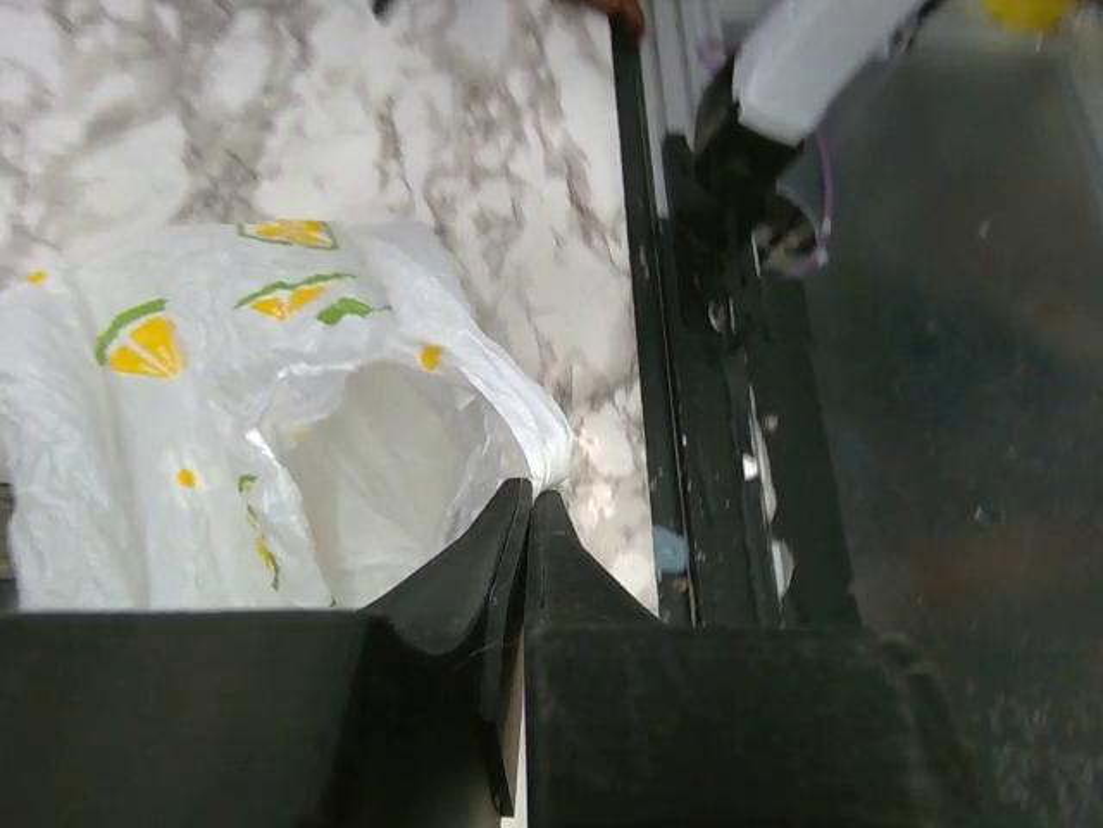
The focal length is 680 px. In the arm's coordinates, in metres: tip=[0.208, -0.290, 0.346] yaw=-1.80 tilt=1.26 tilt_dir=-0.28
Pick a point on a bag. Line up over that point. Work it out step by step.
Bag: pixel (209, 433)
Spot straight below the gripper: (480, 633)
Gap right in the picture ≈ -0.153 m
Gap up in the picture ≈ 0.093 m
Picture right, in the arm's axes = (cos(yaw), sin(yaw)) = (cos(-1.80), sin(-1.80)) = (-0.227, -0.974)
Picture up, in the arm's axes = (-sin(yaw), cos(yaw)) = (0.974, -0.227)
Move = gap right × picture right + gap up × picture up = -0.153 × (-0.227, -0.974) + 0.093 × (0.974, -0.227) = (0.125, 0.128) m
Goal = tip + move = (0.208, -0.290) + (0.125, 0.128) = (0.333, -0.162) m
Length of the move = √(0.125² + 0.128²) = 0.179 m
Lined up already (within 0.02 m)? 0.179 ≥ 0.02, so no
